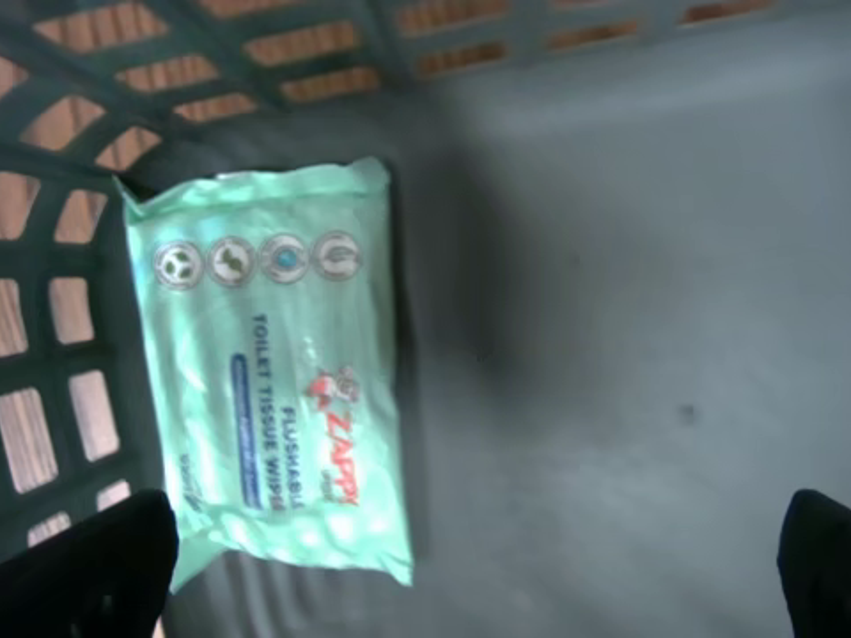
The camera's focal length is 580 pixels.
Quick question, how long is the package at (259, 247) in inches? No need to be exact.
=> close to 5in
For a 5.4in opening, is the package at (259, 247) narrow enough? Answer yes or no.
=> yes
